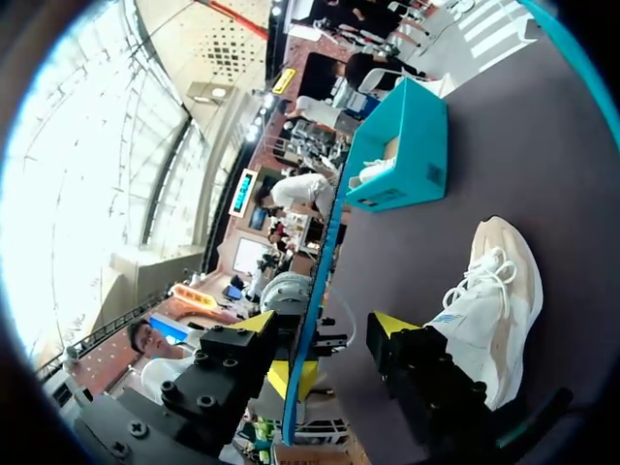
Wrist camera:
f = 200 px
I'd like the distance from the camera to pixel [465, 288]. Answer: Pixel [465, 288] lies at roughly 0.21 meters from the camera.
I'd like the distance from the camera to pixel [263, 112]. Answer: Pixel [263, 112] lies at roughly 5.65 meters from the camera.
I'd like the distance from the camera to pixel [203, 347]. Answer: Pixel [203, 347] lies at roughly 0.07 meters from the camera.
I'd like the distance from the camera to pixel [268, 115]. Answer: Pixel [268, 115] lies at roughly 5.68 meters from the camera.
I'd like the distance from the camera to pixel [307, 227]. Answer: Pixel [307, 227] lies at roughly 2.60 meters from the camera.
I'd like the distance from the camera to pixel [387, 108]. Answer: Pixel [387, 108] lies at roughly 0.51 meters from the camera.
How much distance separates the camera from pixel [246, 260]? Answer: The camera sees pixel [246, 260] at a depth of 6.33 meters.
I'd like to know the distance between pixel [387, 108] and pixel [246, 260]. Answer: Pixel [387, 108] and pixel [246, 260] sit about 6.52 meters from each other.
